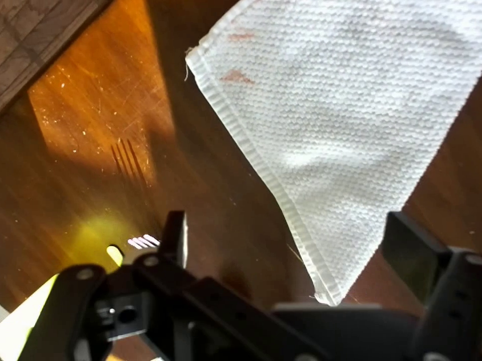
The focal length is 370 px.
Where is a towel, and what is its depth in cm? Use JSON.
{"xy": [345, 100], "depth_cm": 27.3}
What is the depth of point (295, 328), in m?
0.086
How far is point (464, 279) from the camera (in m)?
0.100
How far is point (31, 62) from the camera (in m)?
1.140
